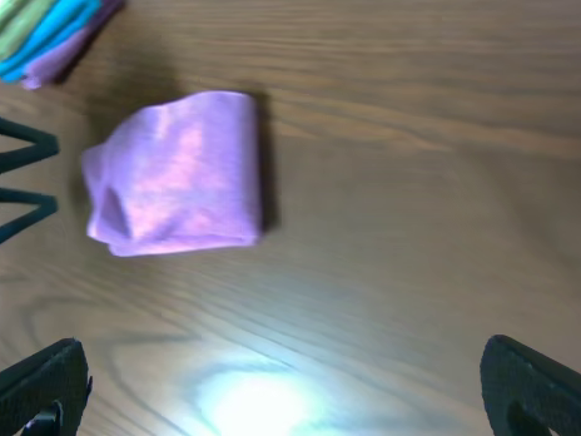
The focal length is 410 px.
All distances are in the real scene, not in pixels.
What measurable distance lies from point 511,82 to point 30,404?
32.5 centimetres

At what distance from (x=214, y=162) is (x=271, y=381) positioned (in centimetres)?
17.4

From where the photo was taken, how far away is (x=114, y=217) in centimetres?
34.1

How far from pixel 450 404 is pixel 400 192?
0.145m

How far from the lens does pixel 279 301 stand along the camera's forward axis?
1.037 feet

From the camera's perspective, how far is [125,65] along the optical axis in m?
0.428

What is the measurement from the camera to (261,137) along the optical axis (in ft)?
1.152

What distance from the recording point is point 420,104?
30.9cm

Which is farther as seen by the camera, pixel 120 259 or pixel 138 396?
pixel 120 259

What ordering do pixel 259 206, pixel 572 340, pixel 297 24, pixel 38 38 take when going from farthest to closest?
pixel 38 38, pixel 297 24, pixel 259 206, pixel 572 340

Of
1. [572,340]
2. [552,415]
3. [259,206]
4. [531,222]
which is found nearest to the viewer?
[552,415]

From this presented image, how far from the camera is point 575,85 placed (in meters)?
0.275

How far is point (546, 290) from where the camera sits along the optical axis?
0.844 feet

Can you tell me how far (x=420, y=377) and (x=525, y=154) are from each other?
16.5 cm

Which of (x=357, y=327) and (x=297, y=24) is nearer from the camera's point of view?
(x=357, y=327)

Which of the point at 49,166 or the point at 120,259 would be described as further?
the point at 49,166

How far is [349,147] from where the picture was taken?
12.65 inches

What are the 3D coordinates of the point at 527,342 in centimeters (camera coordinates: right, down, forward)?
(14.7, 7.7, 25.5)

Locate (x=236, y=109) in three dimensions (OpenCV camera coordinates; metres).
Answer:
(-0.044, -0.086, 0.322)

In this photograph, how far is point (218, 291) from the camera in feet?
1.102

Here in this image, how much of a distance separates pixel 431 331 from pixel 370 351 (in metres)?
0.044

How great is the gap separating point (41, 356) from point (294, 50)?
33.2cm

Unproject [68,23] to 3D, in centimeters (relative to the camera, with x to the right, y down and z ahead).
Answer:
(-23.7, -20.7, 42.2)
